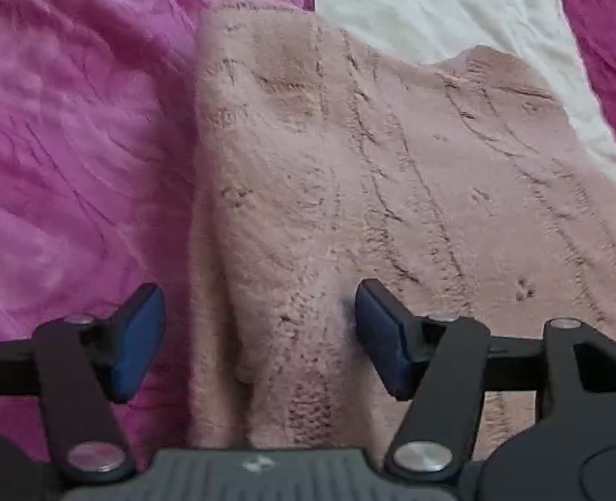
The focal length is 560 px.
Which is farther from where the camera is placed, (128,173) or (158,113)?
(158,113)

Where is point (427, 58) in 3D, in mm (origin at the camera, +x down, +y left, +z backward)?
(-124, -81, -347)

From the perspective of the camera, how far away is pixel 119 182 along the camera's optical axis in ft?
0.651

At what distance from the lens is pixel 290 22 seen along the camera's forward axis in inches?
8.85

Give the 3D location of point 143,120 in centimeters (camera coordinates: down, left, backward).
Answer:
(-5.3, 6.8, -21.9)

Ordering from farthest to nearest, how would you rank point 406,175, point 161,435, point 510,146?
point 510,146 → point 406,175 → point 161,435

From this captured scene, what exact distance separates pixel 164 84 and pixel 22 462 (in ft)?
0.666

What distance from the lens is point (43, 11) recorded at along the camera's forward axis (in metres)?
0.214

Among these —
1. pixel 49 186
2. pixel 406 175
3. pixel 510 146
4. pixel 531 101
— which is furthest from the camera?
pixel 531 101

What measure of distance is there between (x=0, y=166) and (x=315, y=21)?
14.7 cm

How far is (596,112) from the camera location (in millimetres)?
434

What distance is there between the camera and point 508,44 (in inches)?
16.07

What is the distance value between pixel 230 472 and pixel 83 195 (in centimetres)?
15.1

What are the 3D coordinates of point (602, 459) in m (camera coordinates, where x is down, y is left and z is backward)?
(0.028, -0.038, -0.061)

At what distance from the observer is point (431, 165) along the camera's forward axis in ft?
0.709

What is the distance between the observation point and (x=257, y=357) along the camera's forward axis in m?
0.137

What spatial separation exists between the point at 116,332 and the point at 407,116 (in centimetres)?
17.2

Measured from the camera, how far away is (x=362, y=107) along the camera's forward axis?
0.726ft

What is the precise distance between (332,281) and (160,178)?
0.089 m

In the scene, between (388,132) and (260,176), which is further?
(388,132)

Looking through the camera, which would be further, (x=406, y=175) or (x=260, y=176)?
(x=406, y=175)

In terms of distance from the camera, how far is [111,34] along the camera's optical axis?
22.6 cm

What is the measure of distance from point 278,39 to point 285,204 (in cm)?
8.6
